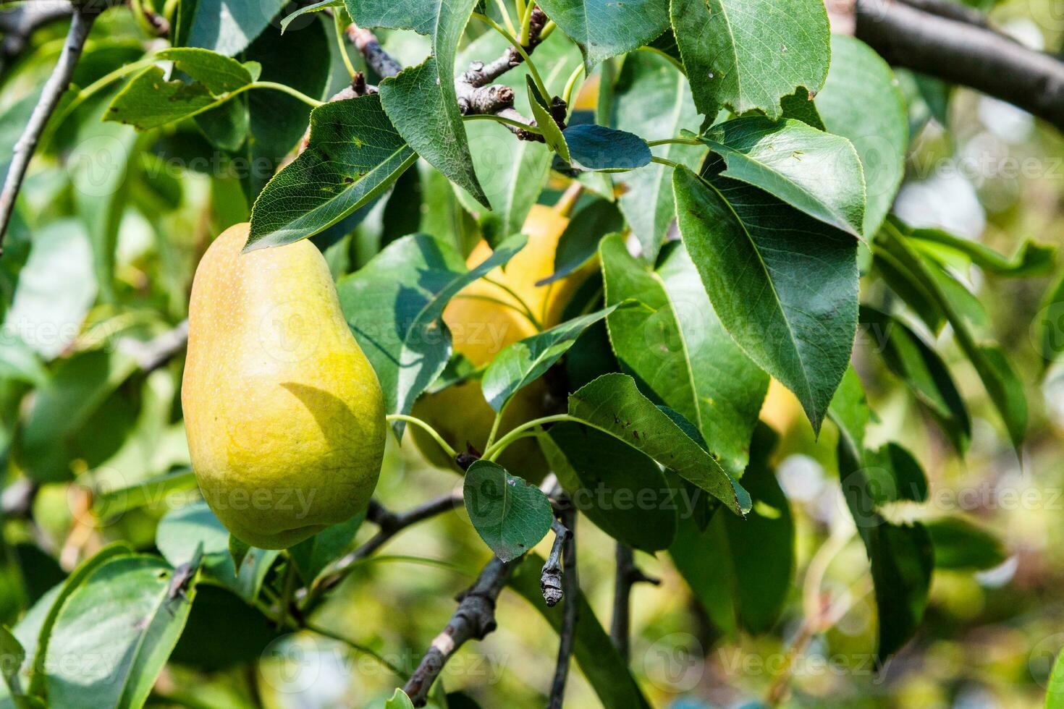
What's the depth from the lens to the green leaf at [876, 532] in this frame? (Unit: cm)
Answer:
About 53.3 centimeters.
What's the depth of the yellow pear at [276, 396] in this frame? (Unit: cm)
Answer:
About 39.5 centimeters.
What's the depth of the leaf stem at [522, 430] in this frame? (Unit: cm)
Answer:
About 45.2 centimeters.
